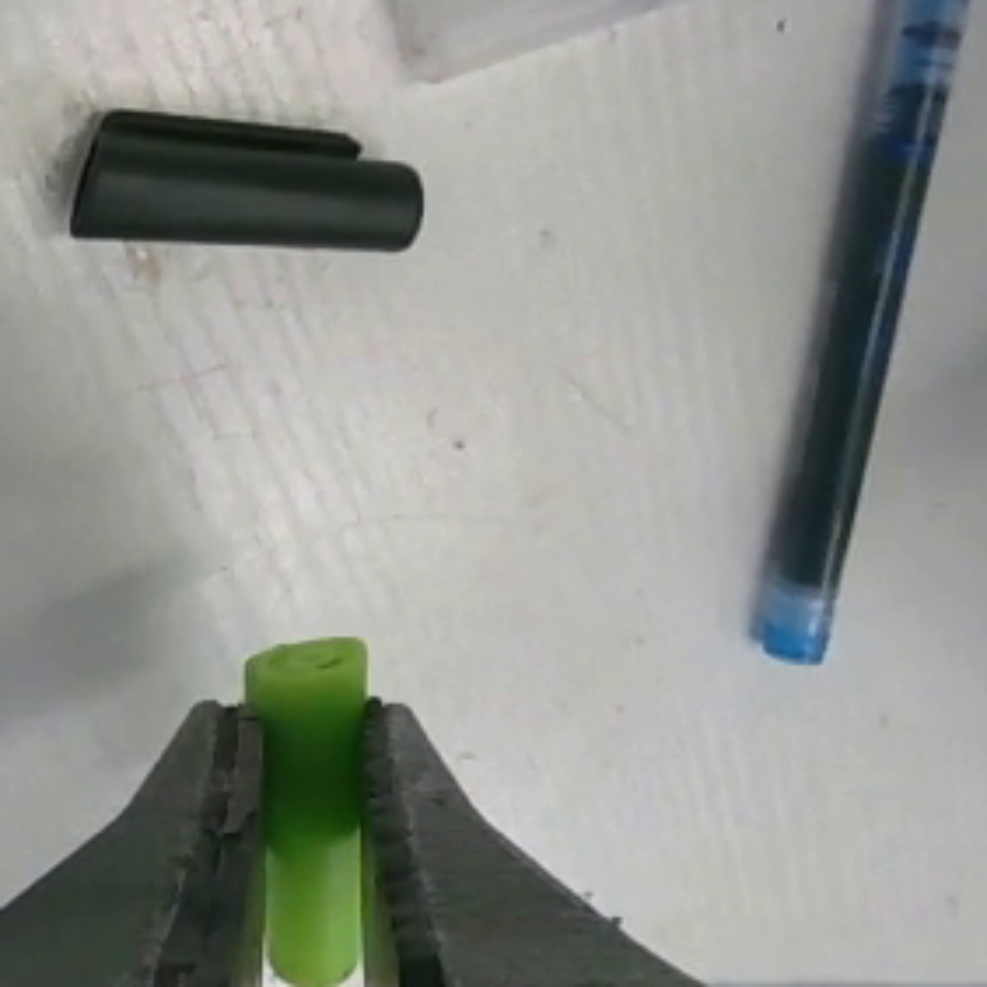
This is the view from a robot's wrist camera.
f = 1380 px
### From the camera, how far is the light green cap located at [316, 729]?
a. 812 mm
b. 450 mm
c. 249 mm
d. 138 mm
d

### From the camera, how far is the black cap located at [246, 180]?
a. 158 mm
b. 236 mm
a

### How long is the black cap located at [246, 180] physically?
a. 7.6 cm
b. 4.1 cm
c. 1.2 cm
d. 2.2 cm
b

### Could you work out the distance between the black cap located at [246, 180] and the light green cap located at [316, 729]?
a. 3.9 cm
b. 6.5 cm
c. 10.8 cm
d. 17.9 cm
b

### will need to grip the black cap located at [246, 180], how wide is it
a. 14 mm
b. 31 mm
a

